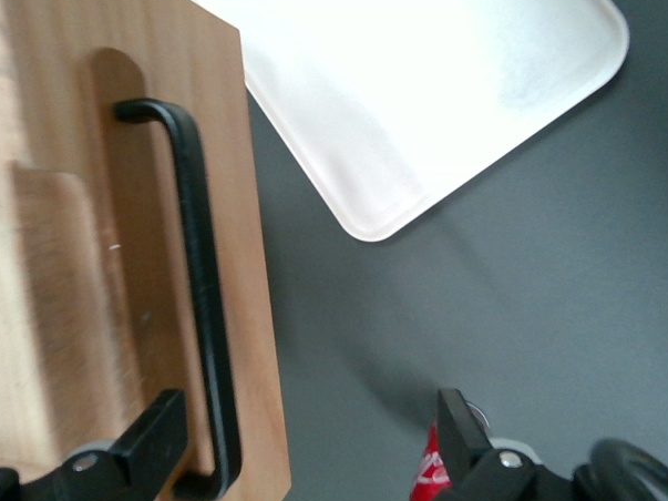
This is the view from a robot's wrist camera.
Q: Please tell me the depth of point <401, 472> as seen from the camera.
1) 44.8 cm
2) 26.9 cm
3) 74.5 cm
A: 1
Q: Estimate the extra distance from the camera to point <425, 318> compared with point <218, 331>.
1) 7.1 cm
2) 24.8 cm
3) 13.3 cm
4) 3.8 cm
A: 2
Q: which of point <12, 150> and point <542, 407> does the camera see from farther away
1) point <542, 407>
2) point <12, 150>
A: 1
